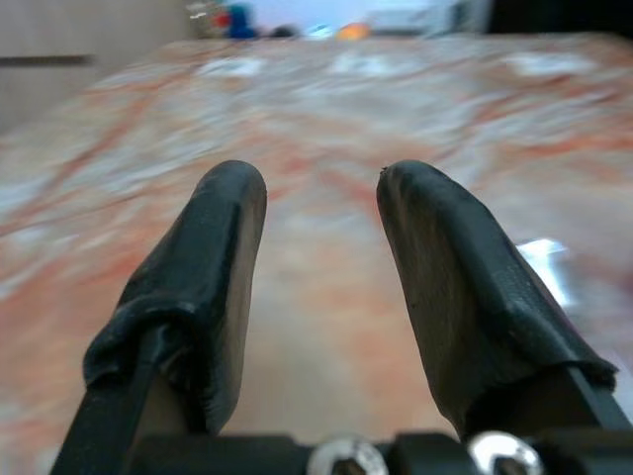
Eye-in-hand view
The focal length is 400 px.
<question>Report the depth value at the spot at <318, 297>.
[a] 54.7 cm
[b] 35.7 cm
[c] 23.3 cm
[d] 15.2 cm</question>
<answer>[c]</answer>
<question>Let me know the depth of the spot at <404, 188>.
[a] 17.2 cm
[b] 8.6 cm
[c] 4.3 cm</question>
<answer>[b]</answer>
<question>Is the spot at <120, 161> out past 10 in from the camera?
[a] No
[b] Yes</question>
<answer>[b]</answer>
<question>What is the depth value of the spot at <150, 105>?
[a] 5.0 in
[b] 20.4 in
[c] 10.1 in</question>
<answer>[b]</answer>
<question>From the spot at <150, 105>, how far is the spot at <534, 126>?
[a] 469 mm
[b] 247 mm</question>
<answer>[a]</answer>
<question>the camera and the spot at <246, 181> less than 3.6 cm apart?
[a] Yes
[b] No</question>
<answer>[b]</answer>
